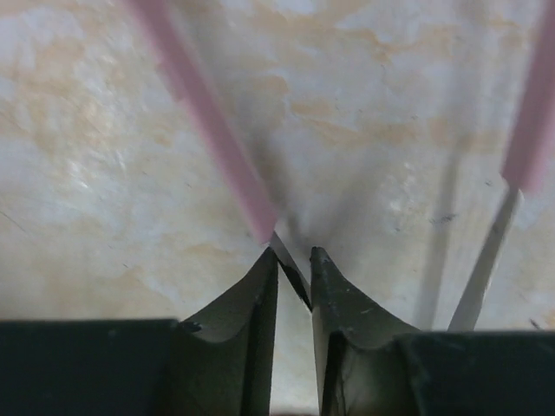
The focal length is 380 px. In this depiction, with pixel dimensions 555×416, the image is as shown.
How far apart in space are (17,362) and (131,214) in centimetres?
12.4

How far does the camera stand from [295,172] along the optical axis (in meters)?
0.145

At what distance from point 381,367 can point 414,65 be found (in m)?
0.120

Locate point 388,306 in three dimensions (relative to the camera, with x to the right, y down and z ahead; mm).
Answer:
(48, 42, 159)

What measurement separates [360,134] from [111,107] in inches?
3.66

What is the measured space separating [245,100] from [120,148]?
0.168 feet

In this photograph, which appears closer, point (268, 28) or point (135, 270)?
point (268, 28)

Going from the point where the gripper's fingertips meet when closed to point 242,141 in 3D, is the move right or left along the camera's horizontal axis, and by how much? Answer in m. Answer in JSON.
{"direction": "left", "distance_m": 0.020}

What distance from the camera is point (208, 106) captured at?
0.457 ft

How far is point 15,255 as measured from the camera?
15.7 centimetres

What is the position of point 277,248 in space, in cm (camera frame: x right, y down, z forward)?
(0.0, 1.6, 15.3)

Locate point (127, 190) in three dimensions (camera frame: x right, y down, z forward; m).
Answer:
(-0.058, -0.007, 0.148)

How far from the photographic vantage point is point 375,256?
6.02 inches

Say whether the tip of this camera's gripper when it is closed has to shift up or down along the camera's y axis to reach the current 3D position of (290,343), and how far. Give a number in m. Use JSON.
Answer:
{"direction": "down", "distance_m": 0.040}

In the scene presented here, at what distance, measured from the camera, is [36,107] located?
0.462 ft

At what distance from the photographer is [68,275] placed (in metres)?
0.159

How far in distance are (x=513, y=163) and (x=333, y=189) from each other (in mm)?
71

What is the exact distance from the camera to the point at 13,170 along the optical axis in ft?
0.484

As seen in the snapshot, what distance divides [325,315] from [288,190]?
0.069 metres

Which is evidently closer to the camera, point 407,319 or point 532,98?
point 532,98

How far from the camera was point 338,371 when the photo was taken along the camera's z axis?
0.059 m

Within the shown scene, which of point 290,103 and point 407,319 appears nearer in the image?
point 290,103

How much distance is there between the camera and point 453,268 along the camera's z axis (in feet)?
0.503

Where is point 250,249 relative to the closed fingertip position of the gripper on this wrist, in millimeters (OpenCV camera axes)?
(-18, -3, 4)

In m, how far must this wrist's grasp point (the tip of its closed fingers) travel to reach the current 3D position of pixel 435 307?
0.067
